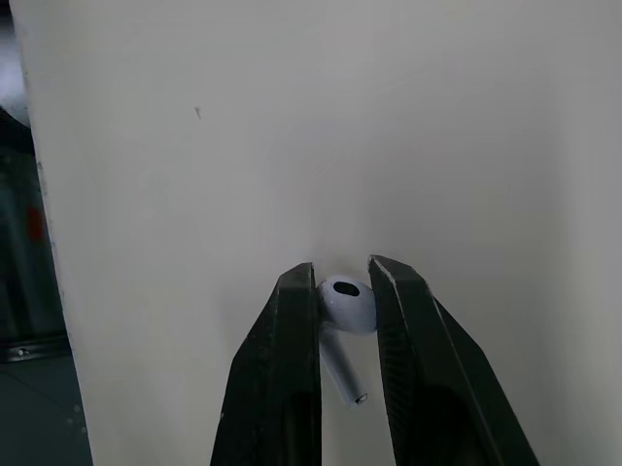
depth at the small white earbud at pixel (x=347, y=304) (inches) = 3
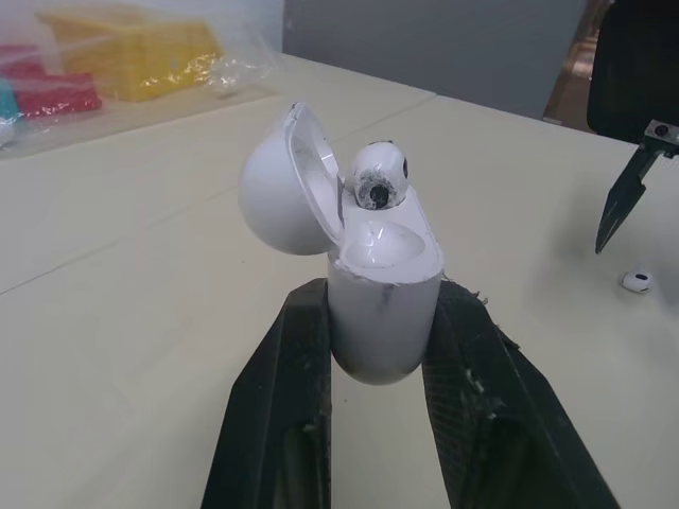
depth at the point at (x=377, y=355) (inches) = 3
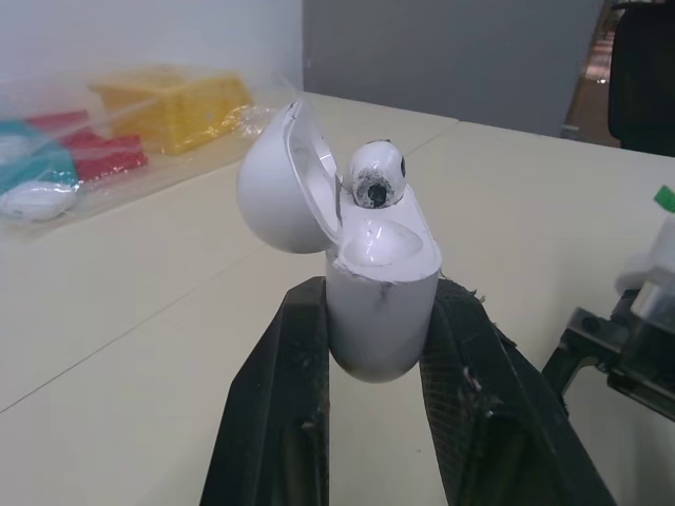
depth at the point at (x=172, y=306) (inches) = 10
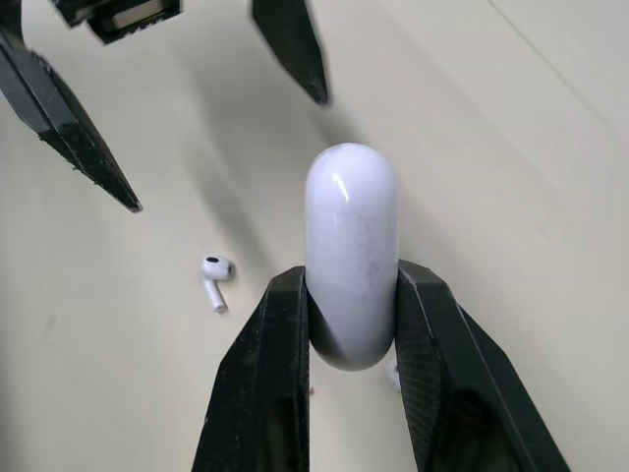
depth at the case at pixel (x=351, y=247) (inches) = 3
